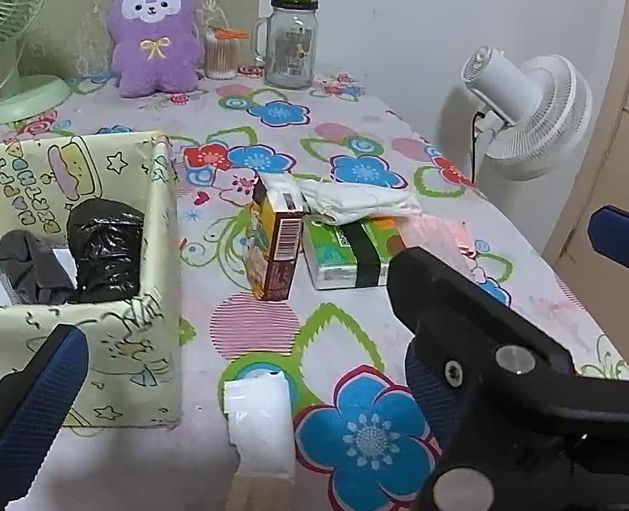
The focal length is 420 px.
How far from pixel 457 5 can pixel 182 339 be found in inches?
33.23

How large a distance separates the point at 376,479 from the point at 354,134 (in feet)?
1.34

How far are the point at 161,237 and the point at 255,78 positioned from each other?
0.54 metres

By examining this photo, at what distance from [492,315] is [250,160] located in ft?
1.25

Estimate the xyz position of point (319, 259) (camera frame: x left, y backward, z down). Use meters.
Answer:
(-0.004, -0.287, 0.003)

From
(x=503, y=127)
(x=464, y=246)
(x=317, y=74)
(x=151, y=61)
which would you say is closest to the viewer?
(x=464, y=246)

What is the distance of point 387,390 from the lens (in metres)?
0.24

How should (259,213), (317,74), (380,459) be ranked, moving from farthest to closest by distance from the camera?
(317,74) > (259,213) > (380,459)

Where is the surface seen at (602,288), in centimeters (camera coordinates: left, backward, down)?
(-92.1, -111.6, 12.8)

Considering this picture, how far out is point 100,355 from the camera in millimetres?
147

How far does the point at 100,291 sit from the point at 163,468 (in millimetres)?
104

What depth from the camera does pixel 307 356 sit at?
0.830ft

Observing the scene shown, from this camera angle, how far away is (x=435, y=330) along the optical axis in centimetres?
7.7

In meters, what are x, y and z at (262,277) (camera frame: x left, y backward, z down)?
(0.033, -0.270, 0.014)

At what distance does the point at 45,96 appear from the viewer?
0.49 metres

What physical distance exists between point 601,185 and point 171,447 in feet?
4.38

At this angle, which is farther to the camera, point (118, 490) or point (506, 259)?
point (506, 259)

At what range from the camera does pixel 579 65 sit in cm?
93.4

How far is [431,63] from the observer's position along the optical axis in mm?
813

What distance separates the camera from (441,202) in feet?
1.34

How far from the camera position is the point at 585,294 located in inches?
46.88

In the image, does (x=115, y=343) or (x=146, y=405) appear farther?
(x=146, y=405)
